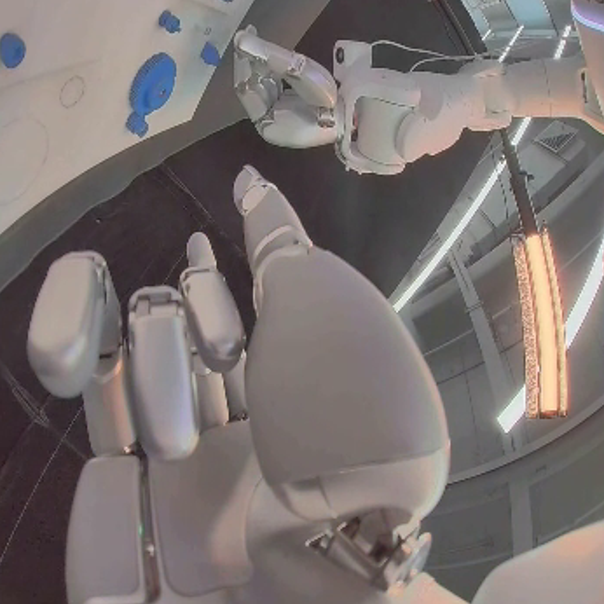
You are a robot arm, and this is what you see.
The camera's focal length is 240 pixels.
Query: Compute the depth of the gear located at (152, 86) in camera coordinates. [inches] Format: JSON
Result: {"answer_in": 6.5}
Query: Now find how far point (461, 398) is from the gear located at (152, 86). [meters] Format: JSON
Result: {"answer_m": 3.137}
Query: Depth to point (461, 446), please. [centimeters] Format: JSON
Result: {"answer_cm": 220.6}
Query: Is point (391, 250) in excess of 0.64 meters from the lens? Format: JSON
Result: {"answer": true}
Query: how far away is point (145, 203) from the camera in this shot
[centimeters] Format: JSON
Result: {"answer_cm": 71.0}
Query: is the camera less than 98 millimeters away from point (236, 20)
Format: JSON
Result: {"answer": false}
